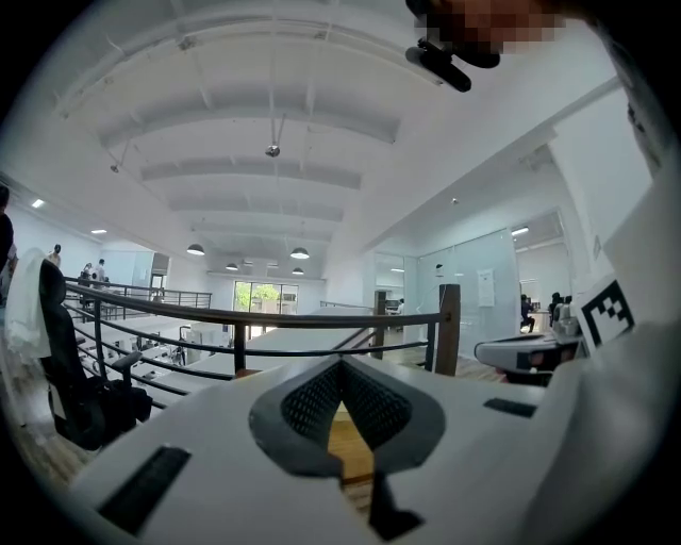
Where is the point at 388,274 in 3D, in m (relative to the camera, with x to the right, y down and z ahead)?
(1.511, -0.043, 4.791)

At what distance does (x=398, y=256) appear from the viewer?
4.372m

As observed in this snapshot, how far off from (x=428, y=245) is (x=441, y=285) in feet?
9.678

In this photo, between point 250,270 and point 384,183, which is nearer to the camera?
point 384,183

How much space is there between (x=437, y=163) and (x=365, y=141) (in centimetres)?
141.0

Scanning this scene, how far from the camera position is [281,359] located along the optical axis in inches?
88.61

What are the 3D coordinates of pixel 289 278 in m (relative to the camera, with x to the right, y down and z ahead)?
(-1.918, 0.111, 6.033)

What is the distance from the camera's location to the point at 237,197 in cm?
381.9

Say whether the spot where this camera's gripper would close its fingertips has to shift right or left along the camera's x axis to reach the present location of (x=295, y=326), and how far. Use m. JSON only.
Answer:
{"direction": "left", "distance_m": 0.269}

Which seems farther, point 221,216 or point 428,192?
point 221,216

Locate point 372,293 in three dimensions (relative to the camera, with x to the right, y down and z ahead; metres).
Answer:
(0.817, 0.437, 3.869)

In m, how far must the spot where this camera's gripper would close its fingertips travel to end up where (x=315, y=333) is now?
2.600

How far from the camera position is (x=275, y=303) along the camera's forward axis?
18.647 ft

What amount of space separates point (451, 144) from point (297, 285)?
232.18 inches

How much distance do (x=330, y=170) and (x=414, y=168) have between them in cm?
215.2

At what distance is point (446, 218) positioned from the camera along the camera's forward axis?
10.458ft

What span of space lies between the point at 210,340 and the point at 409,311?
339.51 inches

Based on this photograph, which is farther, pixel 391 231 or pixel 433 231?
pixel 433 231

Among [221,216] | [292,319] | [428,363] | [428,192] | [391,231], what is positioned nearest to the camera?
[292,319]

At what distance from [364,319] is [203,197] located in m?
5.349

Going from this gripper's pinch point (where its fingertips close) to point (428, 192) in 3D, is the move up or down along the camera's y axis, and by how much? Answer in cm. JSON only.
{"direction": "up", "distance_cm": 95.7}

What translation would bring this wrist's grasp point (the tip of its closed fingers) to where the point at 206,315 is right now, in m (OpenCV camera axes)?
(-0.773, 0.178, 0.646)

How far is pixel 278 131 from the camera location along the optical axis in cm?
189.3

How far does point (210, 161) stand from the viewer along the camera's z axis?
8.172ft

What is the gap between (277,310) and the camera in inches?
223.16

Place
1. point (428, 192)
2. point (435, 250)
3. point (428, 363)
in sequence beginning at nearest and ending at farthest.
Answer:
point (428, 363), point (428, 192), point (435, 250)

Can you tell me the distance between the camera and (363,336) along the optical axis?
261.6 centimetres
